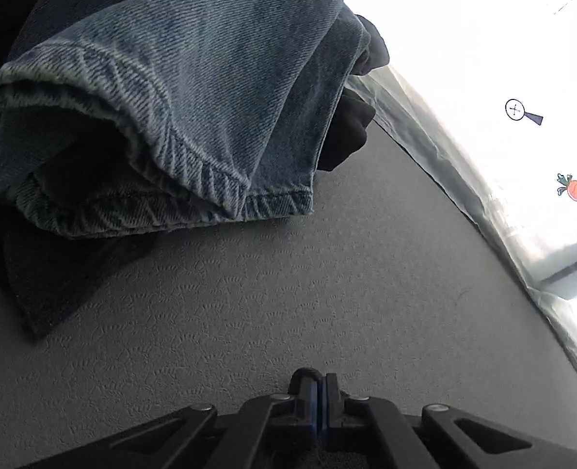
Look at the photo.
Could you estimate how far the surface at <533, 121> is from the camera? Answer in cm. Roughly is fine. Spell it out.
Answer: thirty-six centimetres
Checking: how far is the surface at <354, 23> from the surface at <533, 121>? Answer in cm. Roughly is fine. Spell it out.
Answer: thirty-one centimetres
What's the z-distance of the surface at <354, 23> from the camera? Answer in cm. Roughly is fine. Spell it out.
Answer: nineteen centimetres
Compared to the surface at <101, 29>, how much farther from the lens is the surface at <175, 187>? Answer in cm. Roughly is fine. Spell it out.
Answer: six centimetres
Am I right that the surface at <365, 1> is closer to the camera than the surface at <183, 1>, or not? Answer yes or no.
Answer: no
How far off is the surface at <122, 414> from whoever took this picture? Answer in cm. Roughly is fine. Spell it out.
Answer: eleven centimetres
